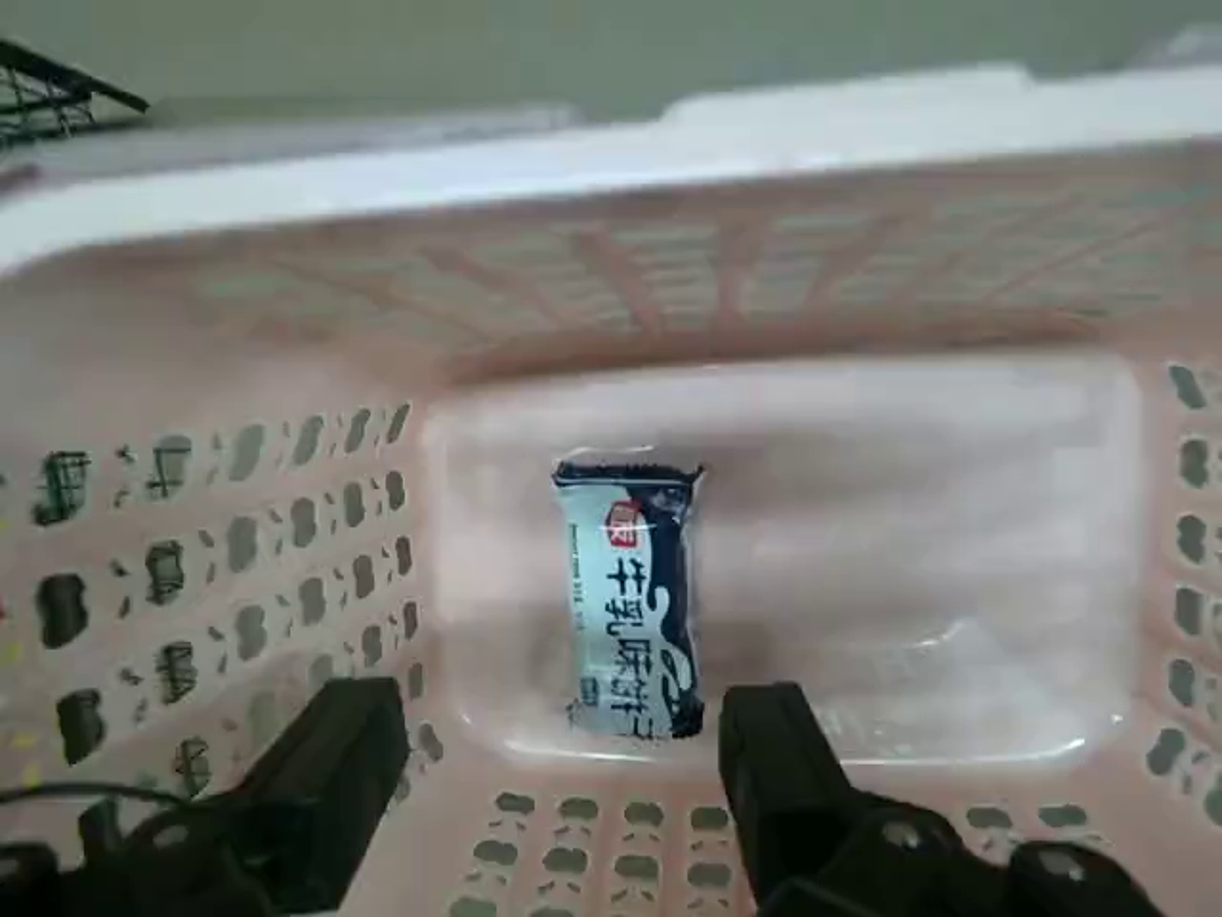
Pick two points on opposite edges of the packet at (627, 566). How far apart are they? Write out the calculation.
Physical span: about 8.9 cm
Endpoints: (626, 734), (628, 463)
Span in pixels = sqrt((628 - 626)^2 + (734 - 463)^2) = 271 px
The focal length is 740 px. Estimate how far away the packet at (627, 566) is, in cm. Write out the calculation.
Depth = focal length * physical span / span in pixels = 740 * 8.9 / 271 = 24.3 cm
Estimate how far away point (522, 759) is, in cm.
26.7
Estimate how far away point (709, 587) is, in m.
0.254
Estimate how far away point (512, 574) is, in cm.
26.2
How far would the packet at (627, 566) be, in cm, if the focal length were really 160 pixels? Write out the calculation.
Depth = focal length * physical span / span in pixels = 160 * 8.9 / 271 = 5.3 cm
